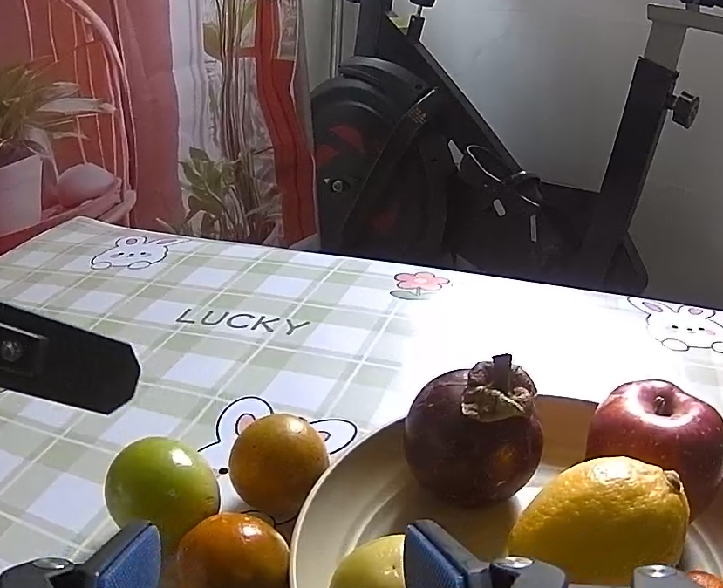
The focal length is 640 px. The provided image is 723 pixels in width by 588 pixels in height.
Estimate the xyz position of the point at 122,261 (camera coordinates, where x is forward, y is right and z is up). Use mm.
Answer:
(543, -207, 32)

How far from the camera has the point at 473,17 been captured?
53.46 inches

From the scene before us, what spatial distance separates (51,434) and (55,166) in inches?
20.33

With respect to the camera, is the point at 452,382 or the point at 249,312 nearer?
the point at 452,382

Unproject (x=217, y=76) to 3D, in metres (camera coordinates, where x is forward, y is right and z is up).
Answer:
(1.012, -0.225, 0.361)

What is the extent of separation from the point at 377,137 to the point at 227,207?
14.23 inches

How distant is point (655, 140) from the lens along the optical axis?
2.935 ft

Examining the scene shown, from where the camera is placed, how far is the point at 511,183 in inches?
34.85

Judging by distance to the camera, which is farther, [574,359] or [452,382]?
[574,359]

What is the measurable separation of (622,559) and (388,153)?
1108 millimetres

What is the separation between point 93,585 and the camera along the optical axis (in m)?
0.081

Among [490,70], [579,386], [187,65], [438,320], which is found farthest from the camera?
[490,70]

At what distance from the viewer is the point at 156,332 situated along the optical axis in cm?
42.3

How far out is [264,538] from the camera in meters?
0.214

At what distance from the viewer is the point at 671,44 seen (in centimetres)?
82.3

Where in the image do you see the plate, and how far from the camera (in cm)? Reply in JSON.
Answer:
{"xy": [344, 495], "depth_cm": 25.7}

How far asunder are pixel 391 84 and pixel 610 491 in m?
1.122

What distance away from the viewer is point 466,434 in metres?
0.246
